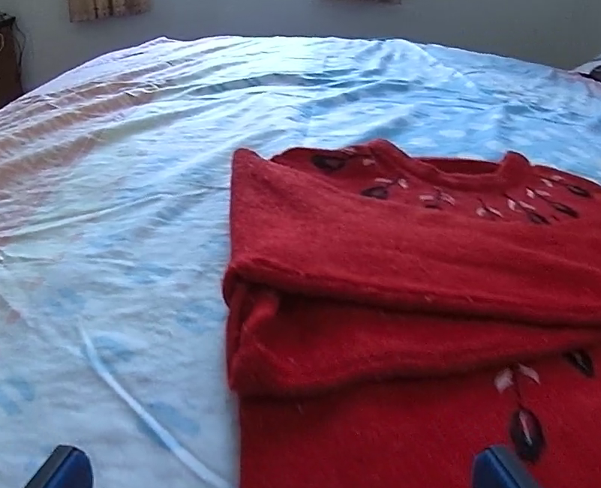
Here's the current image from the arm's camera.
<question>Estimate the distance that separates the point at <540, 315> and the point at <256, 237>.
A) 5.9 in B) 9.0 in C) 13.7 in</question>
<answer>A) 5.9 in</answer>
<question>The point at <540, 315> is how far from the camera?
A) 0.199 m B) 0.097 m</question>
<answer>A) 0.199 m</answer>
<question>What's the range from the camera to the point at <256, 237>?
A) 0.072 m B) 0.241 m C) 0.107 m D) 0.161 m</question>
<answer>B) 0.241 m</answer>
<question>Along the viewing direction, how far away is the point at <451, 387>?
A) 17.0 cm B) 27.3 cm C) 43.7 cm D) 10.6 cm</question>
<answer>A) 17.0 cm</answer>
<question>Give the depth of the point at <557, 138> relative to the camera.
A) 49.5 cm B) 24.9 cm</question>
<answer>A) 49.5 cm</answer>
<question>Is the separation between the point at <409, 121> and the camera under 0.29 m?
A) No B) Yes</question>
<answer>A) No</answer>
